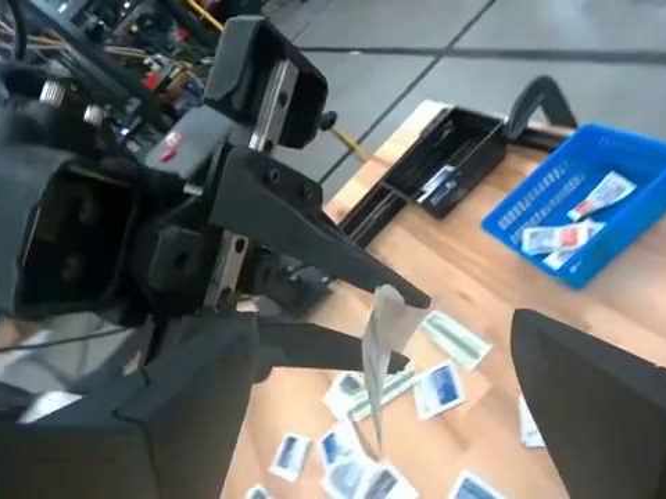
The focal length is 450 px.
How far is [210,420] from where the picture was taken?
0.256 ft

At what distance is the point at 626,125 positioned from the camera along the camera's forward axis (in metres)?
1.548

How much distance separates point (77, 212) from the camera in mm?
138

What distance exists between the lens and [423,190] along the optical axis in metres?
0.648

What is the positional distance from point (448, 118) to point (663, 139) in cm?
120.6

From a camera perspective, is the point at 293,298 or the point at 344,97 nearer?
the point at 293,298

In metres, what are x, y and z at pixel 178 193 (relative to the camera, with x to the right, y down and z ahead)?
(-0.059, -0.021, 0.172)

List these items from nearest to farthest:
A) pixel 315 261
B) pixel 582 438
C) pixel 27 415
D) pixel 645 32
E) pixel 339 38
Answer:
pixel 582 438, pixel 315 261, pixel 27 415, pixel 645 32, pixel 339 38

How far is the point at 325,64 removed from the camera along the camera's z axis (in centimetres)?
422.4

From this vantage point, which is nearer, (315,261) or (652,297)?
(315,261)

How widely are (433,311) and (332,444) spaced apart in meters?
0.186

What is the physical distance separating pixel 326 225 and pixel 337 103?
347.3cm

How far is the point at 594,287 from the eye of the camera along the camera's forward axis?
40.4 cm

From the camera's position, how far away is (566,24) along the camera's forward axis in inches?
84.19

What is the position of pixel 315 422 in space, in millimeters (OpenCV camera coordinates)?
(-20, 205, 532)

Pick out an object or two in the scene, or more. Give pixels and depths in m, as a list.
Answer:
- blue bin (593,208): 0.446 m

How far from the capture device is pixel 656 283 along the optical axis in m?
0.370

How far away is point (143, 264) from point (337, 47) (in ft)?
14.932
